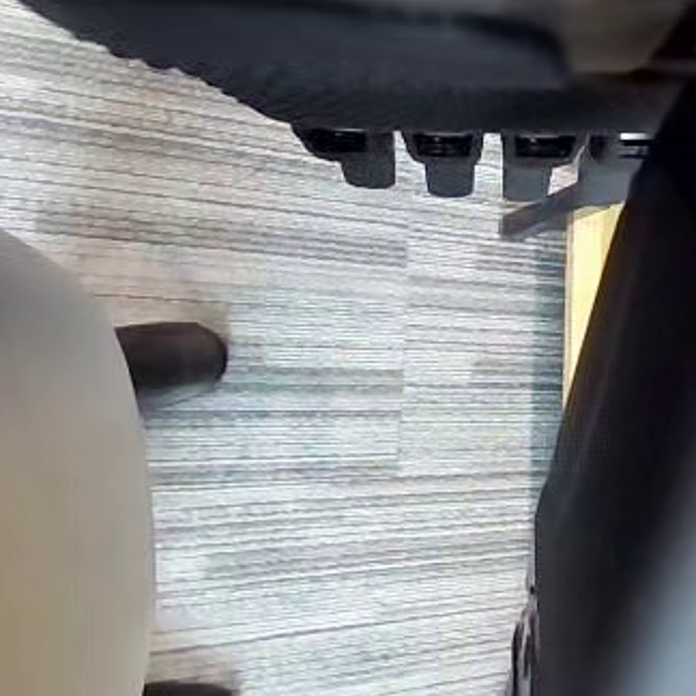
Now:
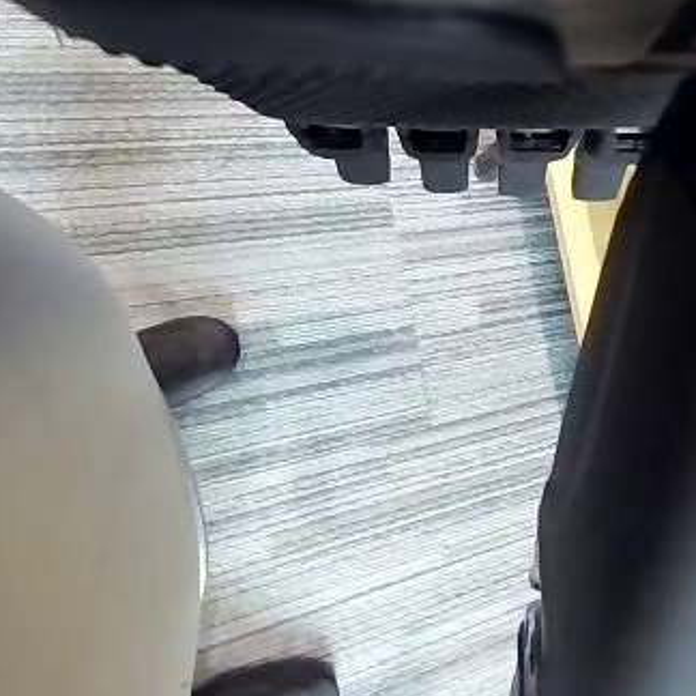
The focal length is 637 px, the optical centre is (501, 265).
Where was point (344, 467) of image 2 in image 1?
[299, 501]
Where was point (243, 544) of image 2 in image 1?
[178, 559]
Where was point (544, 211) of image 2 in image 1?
[557, 281]
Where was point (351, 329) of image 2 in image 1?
[339, 362]
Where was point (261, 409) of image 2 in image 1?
[229, 424]
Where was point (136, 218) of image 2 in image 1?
[154, 209]
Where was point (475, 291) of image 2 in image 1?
[473, 348]
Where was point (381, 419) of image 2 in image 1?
[347, 460]
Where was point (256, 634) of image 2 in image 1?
[169, 654]
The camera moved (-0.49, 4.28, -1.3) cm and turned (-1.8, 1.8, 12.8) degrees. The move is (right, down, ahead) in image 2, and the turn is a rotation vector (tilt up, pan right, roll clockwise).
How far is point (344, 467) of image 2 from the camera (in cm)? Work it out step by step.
Same point in image 1: (299, 501)
Lens distortion: small
With the camera's turn undone = (299, 501) rotated by (1.8, -1.8, -12.8) degrees = (335, 521)
Shift in y = 521 - 467 = 54 px
Pixels from centre = 521 - 265 = 256 px
Depth = (focal length · move down - pixels from centre · move ahead) / shift = (637 · 4.28 - 256 · (-1.3)) / 54 = (2726.36 - (-332.8)) / 54 = 3059.16 / 54 = 56.7 cm
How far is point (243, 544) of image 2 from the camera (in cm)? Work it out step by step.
Same point in image 1: (178, 559)
Lens distortion: small
With the camera's turn undone = (178, 559) rotated by (1.8, -1.8, -12.8) degrees = (229, 605)
Shift in y = 605 - 544 = 61 px
Pixels from centre = 605 - 265 = 340 px
Depth = (focal length · move down - pixels from centre · move ahead) / shift = (637 · 4.28 - 340 · (-1.3)) / 61 = (2726.36 - (-442)) / 61 = 3168.36 / 61 = 51.9 cm
